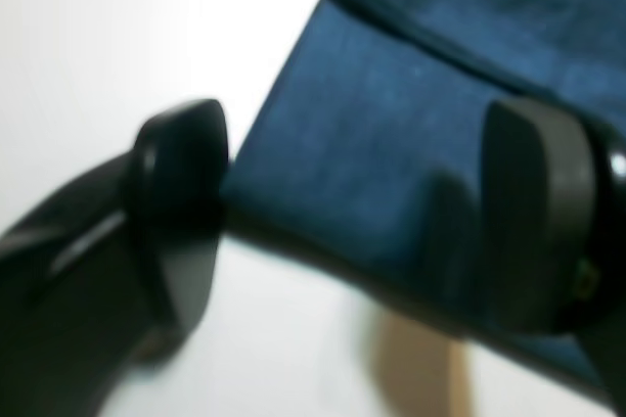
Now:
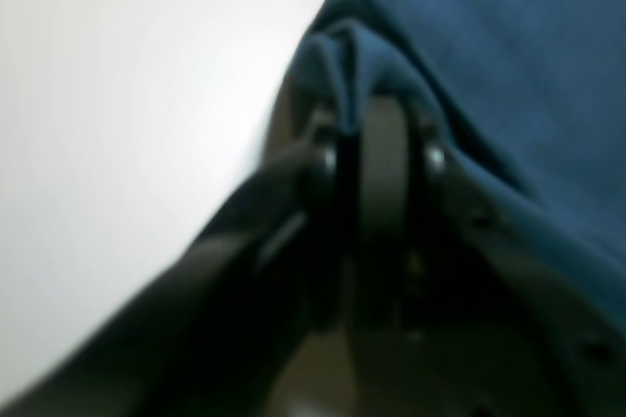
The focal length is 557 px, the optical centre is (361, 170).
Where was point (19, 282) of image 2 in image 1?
[80, 94]
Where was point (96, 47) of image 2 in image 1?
out of view
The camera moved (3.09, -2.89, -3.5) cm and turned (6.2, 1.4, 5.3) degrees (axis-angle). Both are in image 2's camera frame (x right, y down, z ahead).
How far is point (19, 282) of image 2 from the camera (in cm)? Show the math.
Match in image 1: (80, 94)
Lens distortion: small
Corrected for the turn = (80, 94) rotated by (-6.2, -1.4, -5.3) degrees = (61, 181)
Shift in y = 181 - 282 = -101 px
Pixels from centre = 181 - 170 = 11 px
Depth = (focal length * move down - pixels from centre * move ahead) / shift = (557 * (-2.89) - 11 * (-3.5)) / (-101) = (-1609.73 - (-38.5)) / (-101) = -1571.23 / (-101) = 15.6 cm
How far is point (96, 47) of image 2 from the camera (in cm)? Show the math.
Match in image 1: out of view, so can't triangulate
Depth by eye ≈ 18.9 cm
